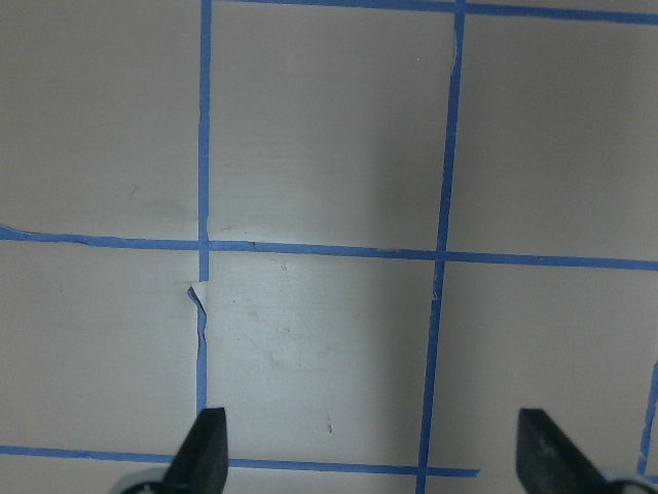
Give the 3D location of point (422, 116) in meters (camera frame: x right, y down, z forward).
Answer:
(0.086, -0.125, 0.461)

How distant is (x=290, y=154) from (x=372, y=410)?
281 millimetres

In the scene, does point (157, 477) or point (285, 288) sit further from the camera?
point (157, 477)

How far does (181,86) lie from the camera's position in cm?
45.6

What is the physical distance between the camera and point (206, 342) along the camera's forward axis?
1.629 ft

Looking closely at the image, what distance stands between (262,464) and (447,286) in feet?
0.915

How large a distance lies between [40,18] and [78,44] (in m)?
0.042

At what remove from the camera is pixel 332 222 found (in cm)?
47.7

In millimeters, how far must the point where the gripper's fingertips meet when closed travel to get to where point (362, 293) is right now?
329

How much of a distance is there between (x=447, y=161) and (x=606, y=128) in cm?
15.8

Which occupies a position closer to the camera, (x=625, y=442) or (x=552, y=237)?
(x=552, y=237)

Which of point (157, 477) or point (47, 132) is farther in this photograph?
point (157, 477)

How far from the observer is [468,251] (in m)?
0.483

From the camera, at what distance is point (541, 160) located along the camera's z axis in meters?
0.469

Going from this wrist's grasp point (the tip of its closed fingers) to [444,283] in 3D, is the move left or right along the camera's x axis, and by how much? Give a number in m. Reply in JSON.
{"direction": "right", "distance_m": 0.102}

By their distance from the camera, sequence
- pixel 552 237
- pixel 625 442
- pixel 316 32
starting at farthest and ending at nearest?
pixel 625 442 → pixel 552 237 → pixel 316 32

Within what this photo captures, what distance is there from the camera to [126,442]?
0.514 meters

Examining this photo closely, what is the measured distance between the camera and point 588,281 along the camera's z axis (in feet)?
1.602

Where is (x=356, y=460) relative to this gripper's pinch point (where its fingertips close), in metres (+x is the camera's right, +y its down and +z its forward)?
(0.013, 0.175, 0.358)

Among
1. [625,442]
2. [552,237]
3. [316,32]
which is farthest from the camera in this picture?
[625,442]

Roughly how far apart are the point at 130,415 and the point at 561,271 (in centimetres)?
47.8

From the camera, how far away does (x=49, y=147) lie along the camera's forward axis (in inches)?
18.28

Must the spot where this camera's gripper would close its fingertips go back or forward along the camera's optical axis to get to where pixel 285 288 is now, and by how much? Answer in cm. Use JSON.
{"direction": "forward", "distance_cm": 32.7}

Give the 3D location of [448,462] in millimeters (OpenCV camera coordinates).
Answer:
(126, 236, 519)

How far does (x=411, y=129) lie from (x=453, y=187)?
0.234 ft

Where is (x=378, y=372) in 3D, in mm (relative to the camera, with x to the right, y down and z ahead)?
(48, 133, 503)

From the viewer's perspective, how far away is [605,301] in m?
0.492
